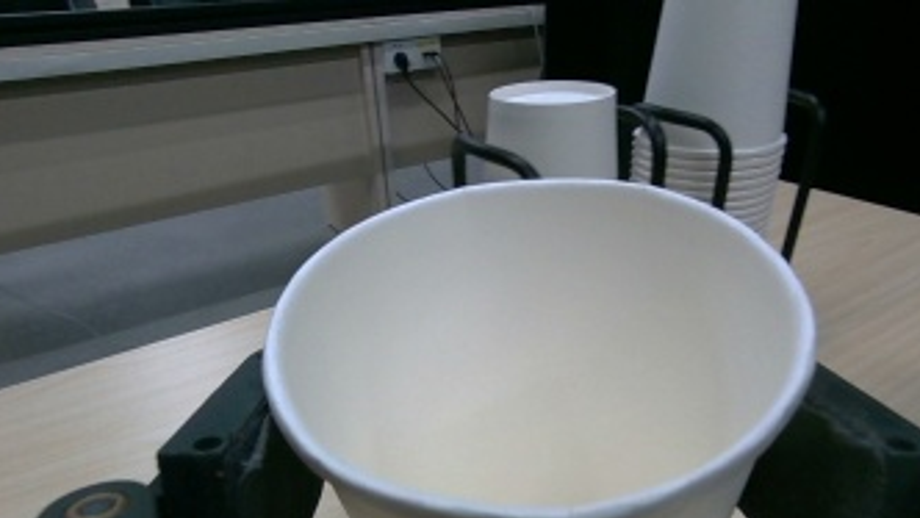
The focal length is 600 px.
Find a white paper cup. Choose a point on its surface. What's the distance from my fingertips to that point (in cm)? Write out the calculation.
Where the fingertips would meet: at (525, 372), depth ≈ 11.4 cm
White paper cup: at (550, 117), depth ≈ 23.9 cm
Ahead = object depth - fingertip depth = 23.9 - 11.4 = 12.5 cm
Right of the fingertips ≈ 2.1 cm
Down from the fingertips ≈ -9.3 cm
Straight-line distance = √(ahead² + right² + down²) = √(12.5² + 2.1² + (-9.3)²) = 15.7 cm
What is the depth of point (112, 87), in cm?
134.2
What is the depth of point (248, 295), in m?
1.865
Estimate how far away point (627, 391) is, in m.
0.106
